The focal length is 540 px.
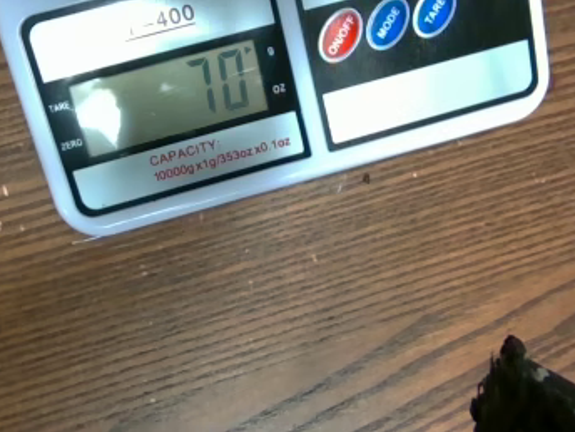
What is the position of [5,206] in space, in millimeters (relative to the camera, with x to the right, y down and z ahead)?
(-85, -3, 156)

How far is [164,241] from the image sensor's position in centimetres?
16.8

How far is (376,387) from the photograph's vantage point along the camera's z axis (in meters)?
0.187

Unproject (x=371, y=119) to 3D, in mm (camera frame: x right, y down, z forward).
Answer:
(24, -28, 160)

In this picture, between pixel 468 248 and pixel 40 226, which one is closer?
pixel 40 226

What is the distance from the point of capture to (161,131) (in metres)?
0.147

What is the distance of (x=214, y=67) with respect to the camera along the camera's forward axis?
14.7cm

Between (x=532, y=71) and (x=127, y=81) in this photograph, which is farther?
(x=532, y=71)

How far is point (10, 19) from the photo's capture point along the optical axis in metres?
0.132

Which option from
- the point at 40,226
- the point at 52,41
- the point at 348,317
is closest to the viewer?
the point at 52,41

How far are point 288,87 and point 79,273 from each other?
0.085 metres

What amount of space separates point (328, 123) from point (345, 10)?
31 millimetres

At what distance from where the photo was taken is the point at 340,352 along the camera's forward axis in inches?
7.21

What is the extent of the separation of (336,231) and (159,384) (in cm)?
7.5

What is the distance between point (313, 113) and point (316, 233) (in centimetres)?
4.1

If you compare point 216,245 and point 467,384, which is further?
point 467,384

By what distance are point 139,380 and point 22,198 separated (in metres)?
0.068

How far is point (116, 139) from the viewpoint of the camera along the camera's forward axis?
0.145 meters

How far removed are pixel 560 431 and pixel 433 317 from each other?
10.6 centimetres

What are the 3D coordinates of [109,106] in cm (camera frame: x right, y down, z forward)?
(-4.9, -3.0, 14.3)

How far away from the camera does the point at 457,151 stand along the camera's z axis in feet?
0.601

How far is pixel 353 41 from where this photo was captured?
0.504 ft

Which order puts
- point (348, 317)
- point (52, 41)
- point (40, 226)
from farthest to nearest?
1. point (348, 317)
2. point (40, 226)
3. point (52, 41)
